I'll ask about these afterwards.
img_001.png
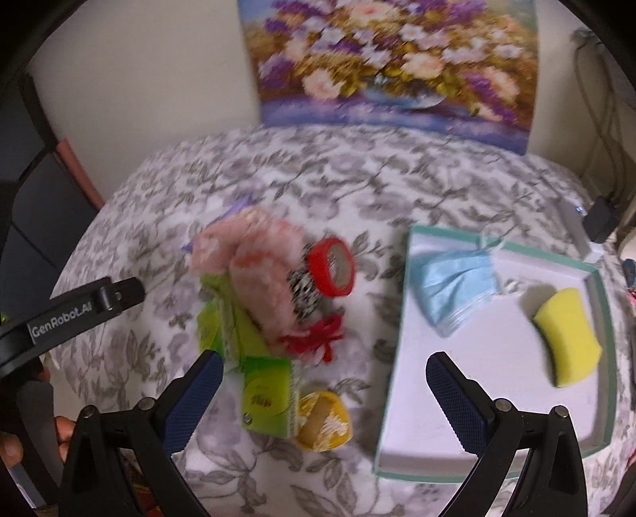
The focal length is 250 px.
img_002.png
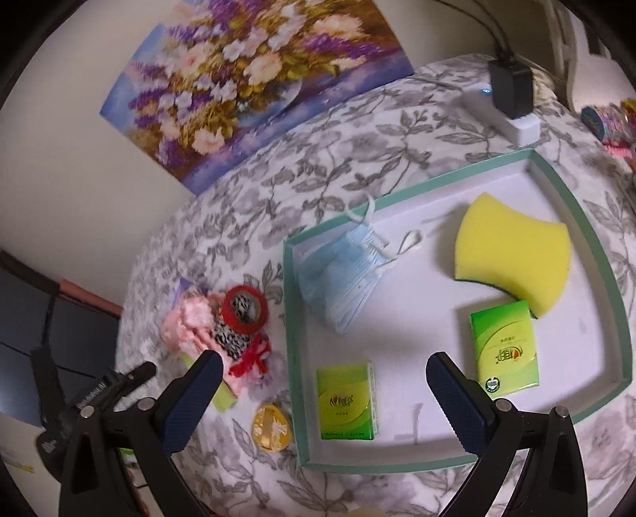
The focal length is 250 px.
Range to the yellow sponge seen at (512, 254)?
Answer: approx. 0.136 metres
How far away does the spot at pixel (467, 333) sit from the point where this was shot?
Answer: approx. 0.164 metres
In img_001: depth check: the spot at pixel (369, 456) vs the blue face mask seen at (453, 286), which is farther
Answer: the blue face mask seen at (453, 286)
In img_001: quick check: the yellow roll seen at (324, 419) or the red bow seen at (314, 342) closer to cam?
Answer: the yellow roll
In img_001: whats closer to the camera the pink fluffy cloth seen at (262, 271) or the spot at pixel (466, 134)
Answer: the pink fluffy cloth seen at (262, 271)
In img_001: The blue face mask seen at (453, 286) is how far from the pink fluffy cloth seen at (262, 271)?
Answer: approx. 0.159 metres
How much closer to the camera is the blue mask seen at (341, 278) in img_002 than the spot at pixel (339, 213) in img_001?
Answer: 0.087 metres
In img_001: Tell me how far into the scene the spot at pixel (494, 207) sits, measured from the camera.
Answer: approx. 0.268 metres
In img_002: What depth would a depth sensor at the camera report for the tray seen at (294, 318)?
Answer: approx. 0.233 metres
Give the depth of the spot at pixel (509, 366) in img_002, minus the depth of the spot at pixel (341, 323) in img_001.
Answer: -0.086 metres
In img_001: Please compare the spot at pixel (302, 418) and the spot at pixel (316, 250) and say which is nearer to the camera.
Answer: the spot at pixel (302, 418)
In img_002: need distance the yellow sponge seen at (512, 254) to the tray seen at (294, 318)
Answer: approx. 0.198 metres
